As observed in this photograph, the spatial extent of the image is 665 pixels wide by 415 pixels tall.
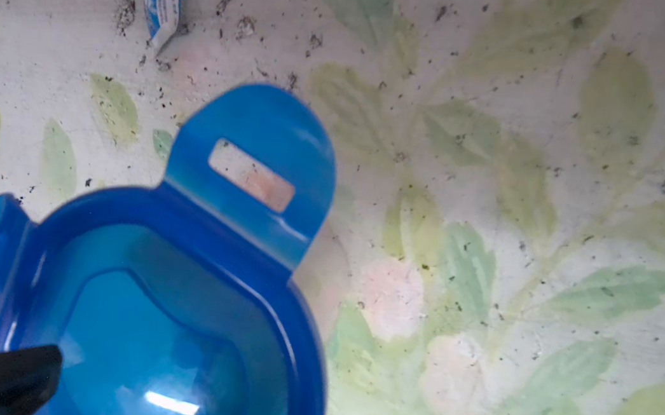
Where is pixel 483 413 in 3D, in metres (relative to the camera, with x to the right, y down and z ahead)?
(0.077, 0.101, 0.230)

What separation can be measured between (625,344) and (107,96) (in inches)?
11.38

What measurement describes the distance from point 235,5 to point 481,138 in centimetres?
13.5

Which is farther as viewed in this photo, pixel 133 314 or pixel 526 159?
pixel 526 159

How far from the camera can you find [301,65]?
23.0 centimetres

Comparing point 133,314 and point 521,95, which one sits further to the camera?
point 521,95

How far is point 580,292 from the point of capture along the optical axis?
22.5cm

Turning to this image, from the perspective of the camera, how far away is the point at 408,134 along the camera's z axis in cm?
22.8

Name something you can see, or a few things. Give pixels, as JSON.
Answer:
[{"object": "blue clip-tab lid", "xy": [170, 357]}]

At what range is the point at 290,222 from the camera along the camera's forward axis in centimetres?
9.8

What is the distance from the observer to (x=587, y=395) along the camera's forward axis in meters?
0.226

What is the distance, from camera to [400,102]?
22.7 centimetres

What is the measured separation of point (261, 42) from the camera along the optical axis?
9.11 inches

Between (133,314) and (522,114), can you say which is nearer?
(133,314)

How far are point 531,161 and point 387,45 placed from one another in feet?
0.270

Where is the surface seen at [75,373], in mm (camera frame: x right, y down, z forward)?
(-69, 41, 99)

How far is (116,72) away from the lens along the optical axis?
0.238 meters
